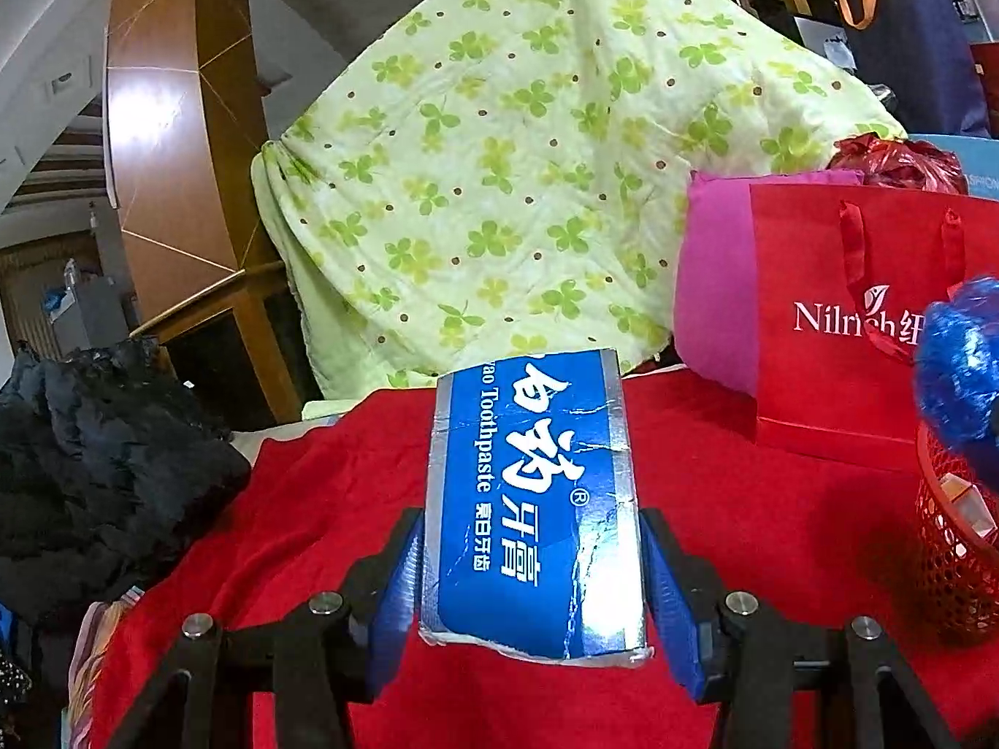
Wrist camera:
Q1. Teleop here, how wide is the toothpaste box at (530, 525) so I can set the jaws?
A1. I'd put it at 2.0 in.

